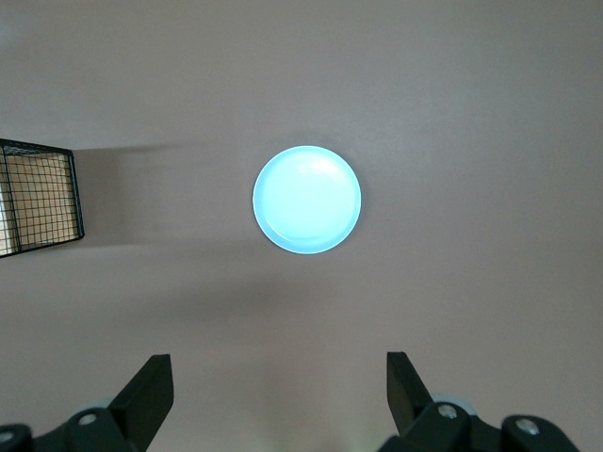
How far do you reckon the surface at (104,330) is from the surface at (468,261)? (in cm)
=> 68.1
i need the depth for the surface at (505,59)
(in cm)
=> 60.3
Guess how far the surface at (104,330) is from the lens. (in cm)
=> 67.8
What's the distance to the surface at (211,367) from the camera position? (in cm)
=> 68.1
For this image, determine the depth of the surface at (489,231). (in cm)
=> 63.8
